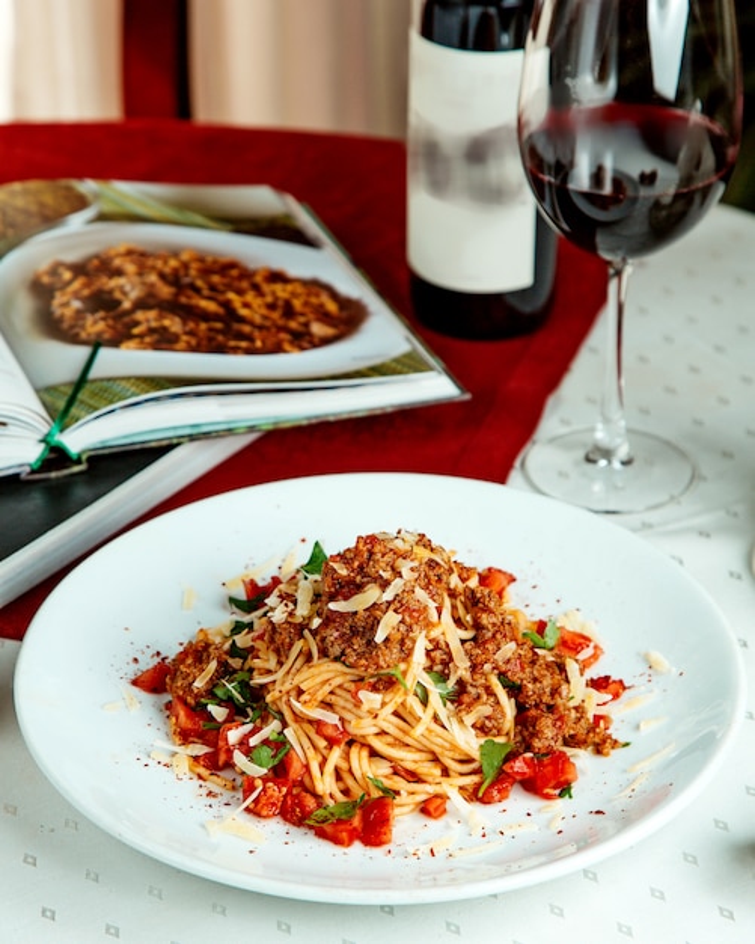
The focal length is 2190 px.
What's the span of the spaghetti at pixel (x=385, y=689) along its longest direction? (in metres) 0.184
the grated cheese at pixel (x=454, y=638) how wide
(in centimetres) 0.5
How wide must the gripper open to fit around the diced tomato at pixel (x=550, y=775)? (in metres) 0.015
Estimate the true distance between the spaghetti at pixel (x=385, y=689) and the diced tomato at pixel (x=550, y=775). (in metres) 0.074
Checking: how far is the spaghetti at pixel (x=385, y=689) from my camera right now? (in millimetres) 841
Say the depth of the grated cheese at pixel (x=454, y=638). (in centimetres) 85.1
